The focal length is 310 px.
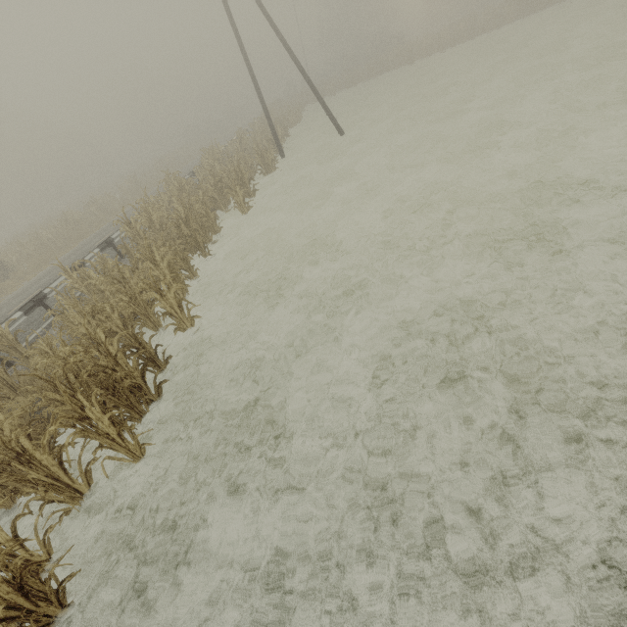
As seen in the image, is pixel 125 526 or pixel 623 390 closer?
pixel 623 390

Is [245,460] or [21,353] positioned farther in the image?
[21,353]

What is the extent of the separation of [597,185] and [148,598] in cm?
1017

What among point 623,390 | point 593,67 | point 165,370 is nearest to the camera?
point 623,390

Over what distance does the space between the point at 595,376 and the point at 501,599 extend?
104 inches

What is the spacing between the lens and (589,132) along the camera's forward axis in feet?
27.5

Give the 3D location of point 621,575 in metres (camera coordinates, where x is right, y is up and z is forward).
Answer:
(2.45, -2.08, 2.49)

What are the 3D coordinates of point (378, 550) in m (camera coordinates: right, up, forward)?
(0.65, -2.38, 3.15)

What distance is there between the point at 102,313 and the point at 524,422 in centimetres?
794

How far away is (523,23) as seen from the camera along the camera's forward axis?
26.8 meters

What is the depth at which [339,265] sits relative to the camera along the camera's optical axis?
7.68 m

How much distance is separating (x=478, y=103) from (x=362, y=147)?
5332mm

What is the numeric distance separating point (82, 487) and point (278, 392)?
3104 millimetres

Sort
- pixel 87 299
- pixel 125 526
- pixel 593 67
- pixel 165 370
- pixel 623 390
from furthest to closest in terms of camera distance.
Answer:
pixel 593 67 > pixel 87 299 > pixel 165 370 > pixel 125 526 > pixel 623 390

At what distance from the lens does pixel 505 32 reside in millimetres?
26969

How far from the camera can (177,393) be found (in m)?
6.09

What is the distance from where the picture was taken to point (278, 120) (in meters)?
27.0

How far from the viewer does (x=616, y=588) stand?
245 cm

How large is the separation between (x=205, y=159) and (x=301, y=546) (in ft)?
64.7

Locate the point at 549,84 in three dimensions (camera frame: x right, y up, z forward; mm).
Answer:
(9395, 9121, 12500)

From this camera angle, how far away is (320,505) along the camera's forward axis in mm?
3660

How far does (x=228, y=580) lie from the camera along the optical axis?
134 inches

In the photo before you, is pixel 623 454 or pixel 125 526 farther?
pixel 125 526
